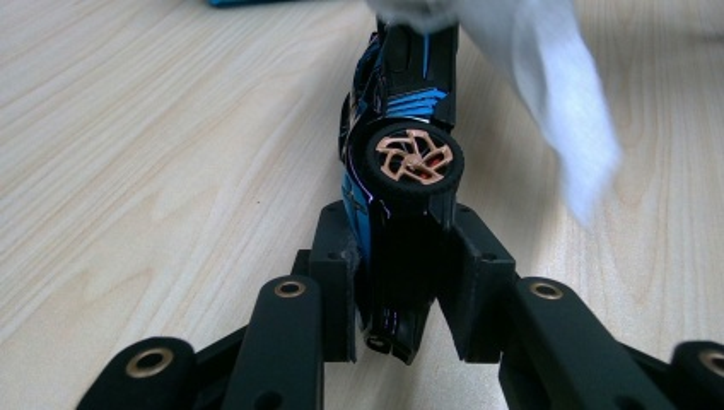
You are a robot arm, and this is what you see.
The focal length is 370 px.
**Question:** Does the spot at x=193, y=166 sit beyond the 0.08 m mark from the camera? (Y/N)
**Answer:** Y

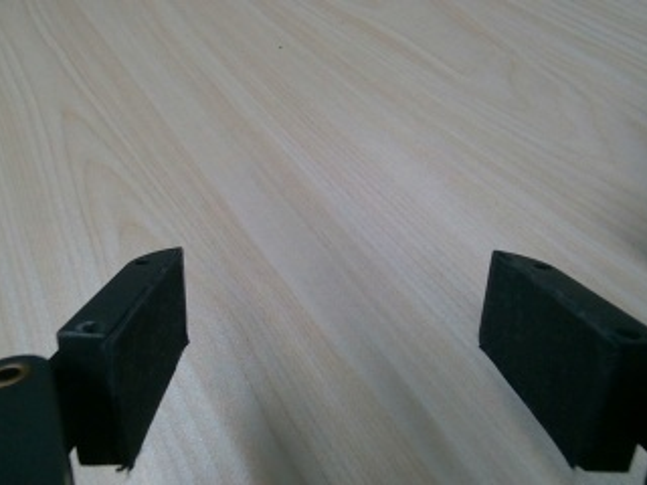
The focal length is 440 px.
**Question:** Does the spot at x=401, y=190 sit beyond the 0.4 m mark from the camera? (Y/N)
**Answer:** N

